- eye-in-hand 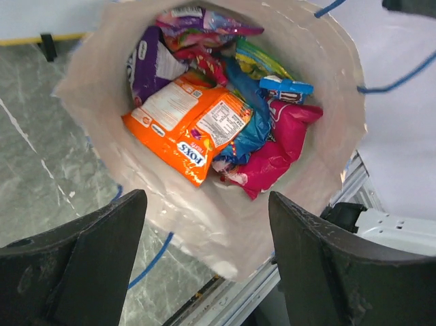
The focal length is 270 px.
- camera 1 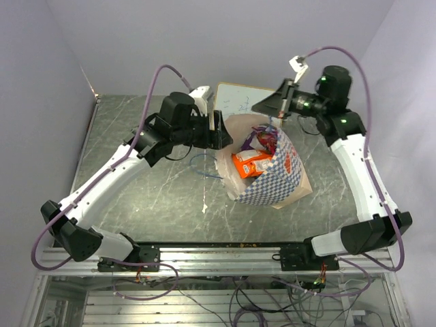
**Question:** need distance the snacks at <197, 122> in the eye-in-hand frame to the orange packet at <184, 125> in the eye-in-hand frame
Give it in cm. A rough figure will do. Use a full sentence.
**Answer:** Between the snacks at <197, 122> in the eye-in-hand frame and the orange packet at <184, 125> in the eye-in-hand frame, the distance is 2 cm.

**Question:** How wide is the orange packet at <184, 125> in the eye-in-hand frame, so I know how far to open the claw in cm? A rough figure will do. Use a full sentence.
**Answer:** The physical width of the orange packet at <184, 125> in the eye-in-hand frame comes out to 12 cm.

